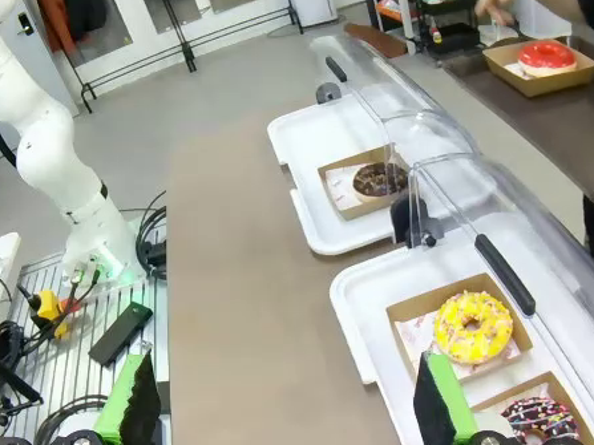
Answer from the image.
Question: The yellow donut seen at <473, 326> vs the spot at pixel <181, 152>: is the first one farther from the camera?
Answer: No

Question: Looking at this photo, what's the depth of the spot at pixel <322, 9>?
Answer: Around 419.6 cm

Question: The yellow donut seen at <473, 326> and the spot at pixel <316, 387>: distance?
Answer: Around 20.4 cm

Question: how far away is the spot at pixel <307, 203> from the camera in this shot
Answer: Around 81.2 cm

